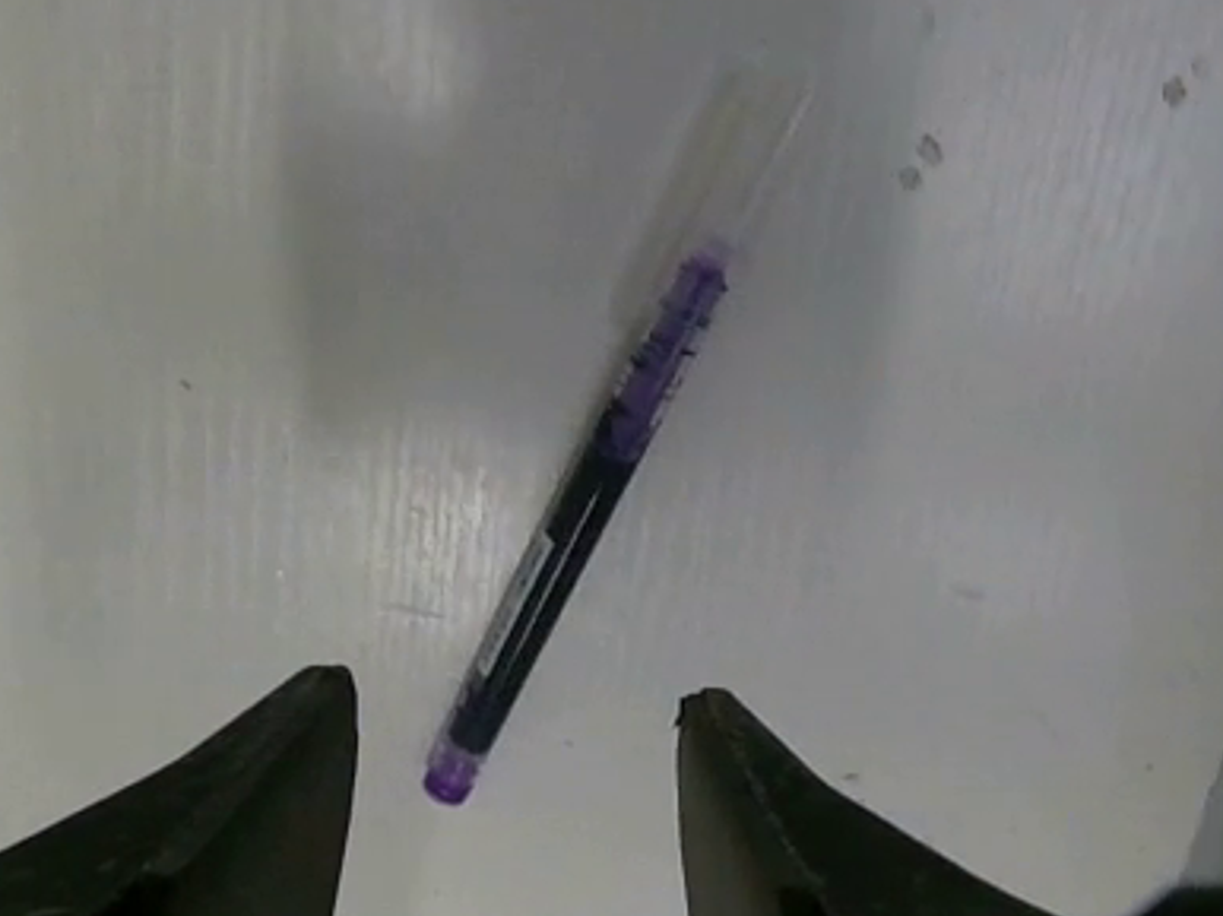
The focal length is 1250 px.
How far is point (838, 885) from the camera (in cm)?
8.4
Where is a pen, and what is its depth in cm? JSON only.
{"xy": [761, 115], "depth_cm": 19.6}
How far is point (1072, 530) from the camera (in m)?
0.225
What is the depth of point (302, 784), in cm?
12.3
